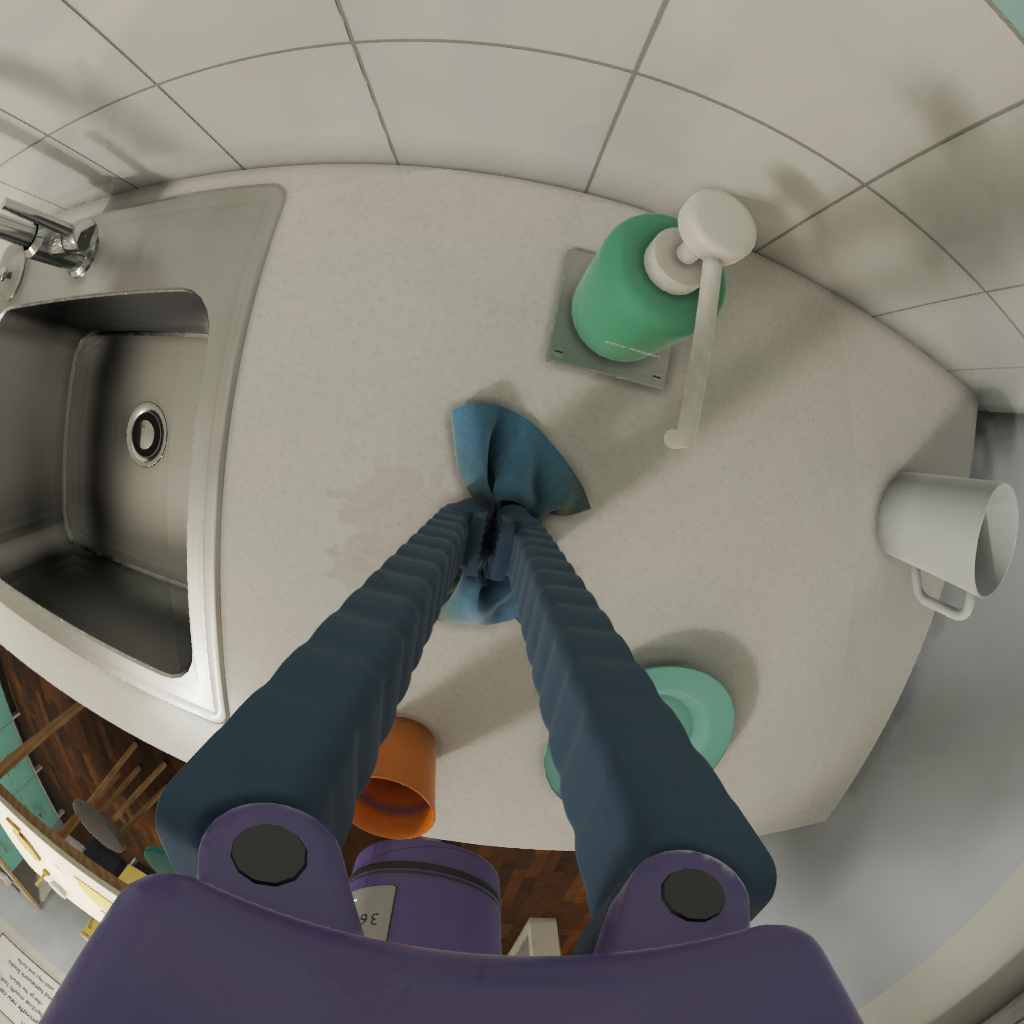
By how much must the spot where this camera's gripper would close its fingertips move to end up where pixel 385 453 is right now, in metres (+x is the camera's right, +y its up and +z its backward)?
(-0.075, 0.059, -0.002)

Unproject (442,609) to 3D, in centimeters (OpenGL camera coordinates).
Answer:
(-5.1, -7.2, -31.7)

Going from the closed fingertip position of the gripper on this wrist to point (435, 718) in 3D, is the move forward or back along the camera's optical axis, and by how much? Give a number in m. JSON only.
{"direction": "forward", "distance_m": 0.042}

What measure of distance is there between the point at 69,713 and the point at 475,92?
252.4 cm

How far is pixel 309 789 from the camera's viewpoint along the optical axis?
52mm

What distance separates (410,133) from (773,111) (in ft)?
0.761

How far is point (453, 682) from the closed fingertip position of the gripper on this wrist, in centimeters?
13.1

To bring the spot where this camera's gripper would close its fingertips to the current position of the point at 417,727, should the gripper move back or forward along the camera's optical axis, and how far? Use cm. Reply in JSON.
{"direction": "forward", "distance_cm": 3.4}

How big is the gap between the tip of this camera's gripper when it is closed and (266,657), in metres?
0.230

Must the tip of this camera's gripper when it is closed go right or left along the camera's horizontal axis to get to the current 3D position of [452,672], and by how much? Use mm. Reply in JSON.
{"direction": "left", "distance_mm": 32}

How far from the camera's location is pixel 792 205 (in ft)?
0.663

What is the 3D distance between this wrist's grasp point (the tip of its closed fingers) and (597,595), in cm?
9.8

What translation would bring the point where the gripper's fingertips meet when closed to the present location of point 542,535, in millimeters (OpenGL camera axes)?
(34, 3, 40)

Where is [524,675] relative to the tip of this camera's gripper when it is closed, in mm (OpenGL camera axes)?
(26, -115, -37)

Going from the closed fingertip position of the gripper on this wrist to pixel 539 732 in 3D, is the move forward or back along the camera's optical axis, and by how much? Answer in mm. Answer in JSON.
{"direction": "forward", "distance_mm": 48}

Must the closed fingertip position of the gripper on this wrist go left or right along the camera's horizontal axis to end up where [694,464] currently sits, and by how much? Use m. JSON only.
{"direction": "right", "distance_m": 0.155}

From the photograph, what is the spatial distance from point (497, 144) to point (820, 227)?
235mm

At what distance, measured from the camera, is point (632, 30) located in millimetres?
106

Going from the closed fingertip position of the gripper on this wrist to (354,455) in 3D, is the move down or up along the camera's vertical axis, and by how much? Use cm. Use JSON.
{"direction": "up", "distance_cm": 5.9}

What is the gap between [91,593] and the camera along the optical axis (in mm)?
388
